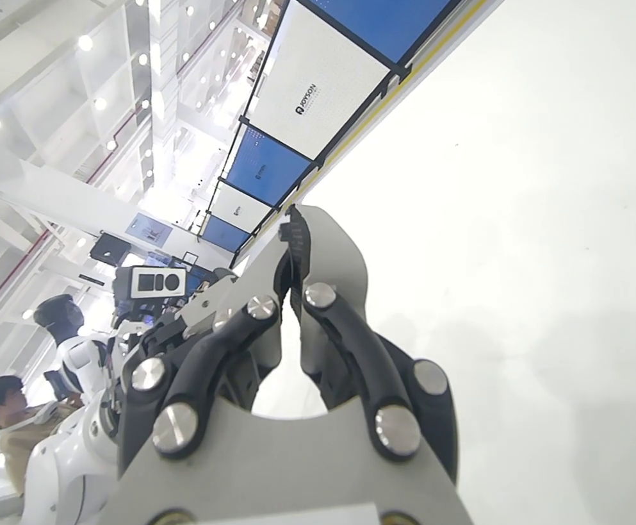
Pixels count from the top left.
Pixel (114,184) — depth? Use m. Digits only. 6.25
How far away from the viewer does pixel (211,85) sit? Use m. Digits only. 6.41
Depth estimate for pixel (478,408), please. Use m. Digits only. 0.20
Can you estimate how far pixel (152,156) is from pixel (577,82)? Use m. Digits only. 8.01
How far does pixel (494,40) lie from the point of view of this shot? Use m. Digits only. 0.34
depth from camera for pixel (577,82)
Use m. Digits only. 0.23
